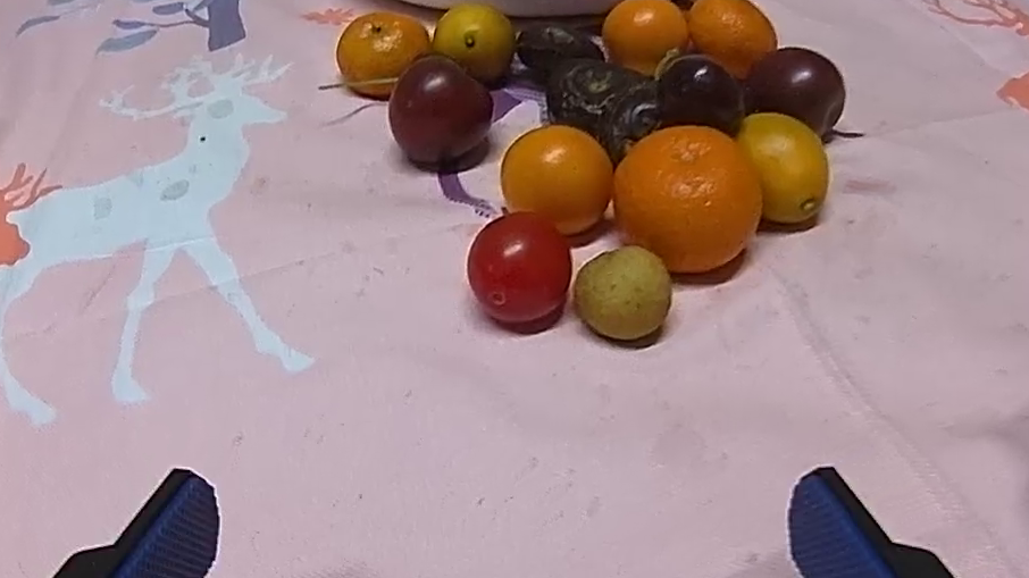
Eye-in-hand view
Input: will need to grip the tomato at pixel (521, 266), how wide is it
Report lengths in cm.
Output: 2.9 centimeters.
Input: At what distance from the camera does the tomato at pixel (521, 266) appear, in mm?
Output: 187 millimeters.
